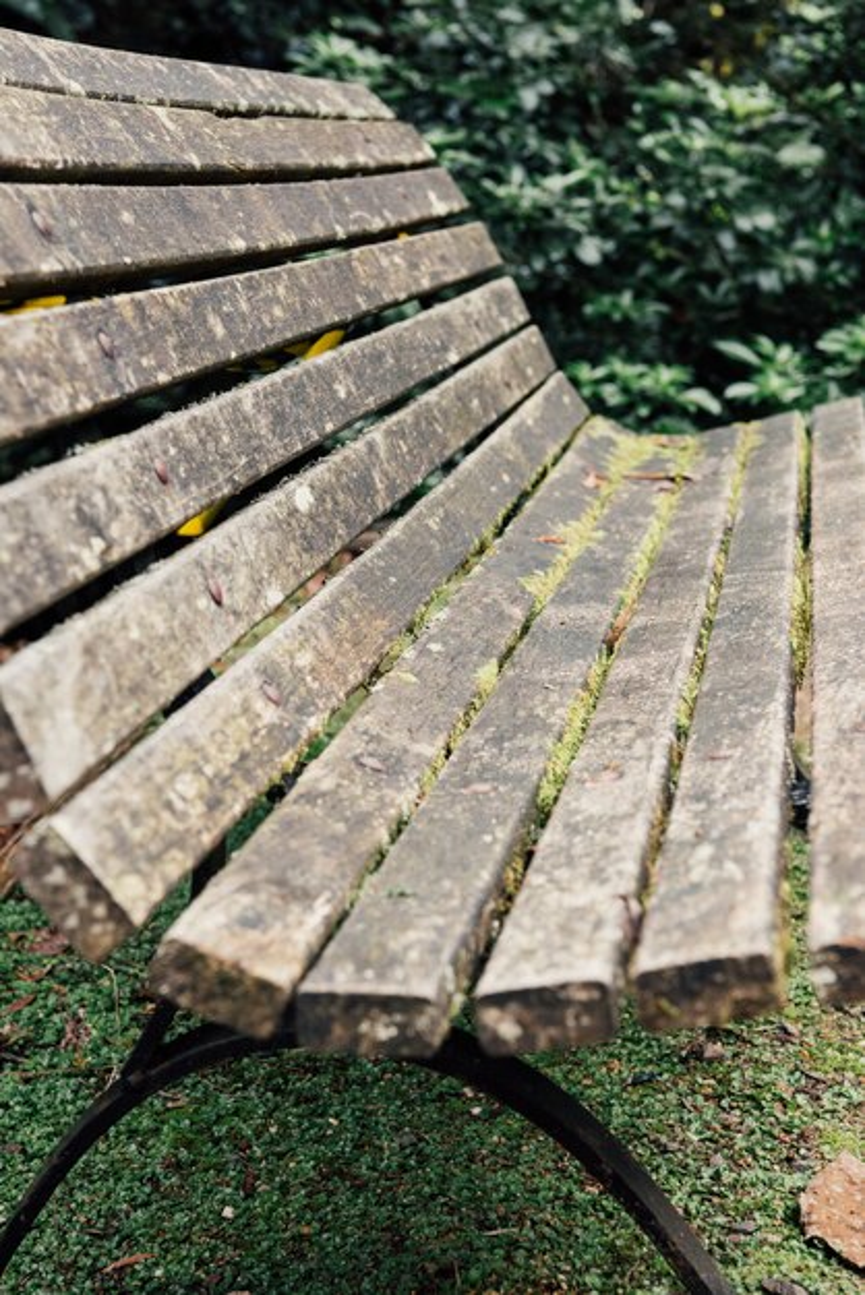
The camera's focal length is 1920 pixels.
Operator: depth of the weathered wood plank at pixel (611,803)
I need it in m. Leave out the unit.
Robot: 1.25
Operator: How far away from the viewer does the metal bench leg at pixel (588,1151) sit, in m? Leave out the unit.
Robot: 1.28
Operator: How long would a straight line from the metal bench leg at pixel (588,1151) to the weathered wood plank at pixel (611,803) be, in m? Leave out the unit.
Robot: 0.24
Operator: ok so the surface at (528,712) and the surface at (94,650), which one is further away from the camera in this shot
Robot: surface at (528,712)
